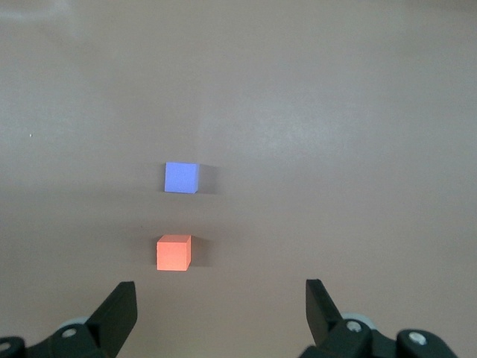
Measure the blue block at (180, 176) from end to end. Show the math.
Physical size: about 6.6 cm
Endpoints: (165, 176), (198, 178)
Size in the image = sqrt((198 - 165)^2 + (178 - 176)^2) = 33 px
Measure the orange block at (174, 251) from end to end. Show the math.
Physical size: about 7.4 cm
Endpoints: (174, 235), (174, 270)
Size in the image = 270 - 235 = 35 px
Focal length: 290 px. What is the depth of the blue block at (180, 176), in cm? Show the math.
Distance = focal length * physical size / size in the image = 290 * 6.6 / 33 = 58.0 cm
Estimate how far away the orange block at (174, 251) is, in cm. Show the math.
Distance = focal length * physical size / size in the image = 290 * 7.4 / 35 = 61.3 cm
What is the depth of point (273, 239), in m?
0.658
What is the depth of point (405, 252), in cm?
66.0
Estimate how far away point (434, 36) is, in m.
0.614
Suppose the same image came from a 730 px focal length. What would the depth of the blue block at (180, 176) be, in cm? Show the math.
Distance = focal length * physical size / size in the image = 730 * 6.6 / 33 = 146.0 cm
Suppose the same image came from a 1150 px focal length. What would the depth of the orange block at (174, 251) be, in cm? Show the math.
Distance = focal length * physical size / size in the image = 1150 * 7.4 / 35 = 243.1 cm
